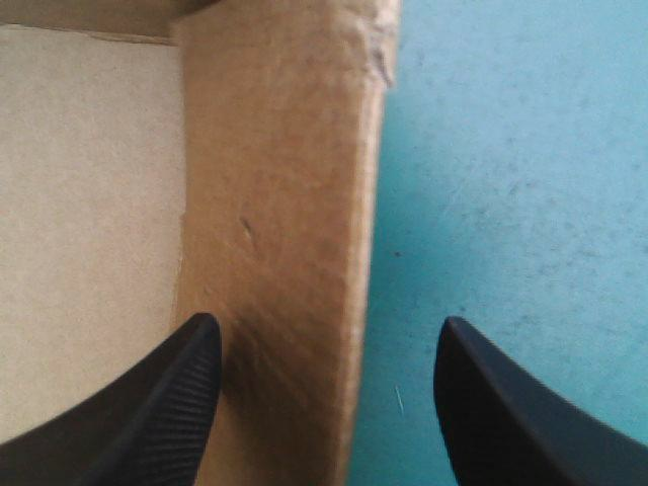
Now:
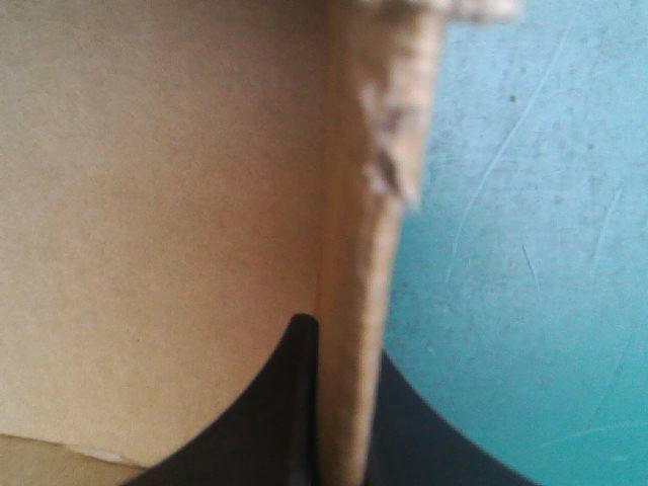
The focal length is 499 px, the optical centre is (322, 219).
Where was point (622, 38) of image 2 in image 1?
[495, 221]
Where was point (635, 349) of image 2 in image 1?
out of view
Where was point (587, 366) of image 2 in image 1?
out of view
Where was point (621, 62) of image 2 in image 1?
[493, 241]
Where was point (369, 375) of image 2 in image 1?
on the gripper
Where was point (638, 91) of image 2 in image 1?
[506, 268]
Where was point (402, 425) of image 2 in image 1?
on the gripper
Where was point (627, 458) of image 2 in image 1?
out of view
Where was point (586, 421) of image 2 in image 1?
out of view
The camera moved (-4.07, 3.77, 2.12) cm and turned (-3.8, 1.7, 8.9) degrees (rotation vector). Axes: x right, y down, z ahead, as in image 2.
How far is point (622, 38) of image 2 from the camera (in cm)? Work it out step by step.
In image 1: (495, 221)
Lens distortion: small
Corrected for the turn = (495, 221) rotated by (3.8, -1.7, -8.9) degrees = (475, 163)
Parallax in x = 475 - 622 = -147 px
Pixels from centre = 475 - 322 = 153 px
Depth = (focal length × move right - pixels from centre × move ahead) / parallax = (499 × (-4.07) - 153 × 2.12) / (-147) = (-2030.93 - 324.36) / (-147) = -2355.29 / (-147) = 16.0 cm
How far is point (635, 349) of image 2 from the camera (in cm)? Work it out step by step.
In image 1: out of view, so can't triangulate
Depth by eye ≈ 18.2 cm
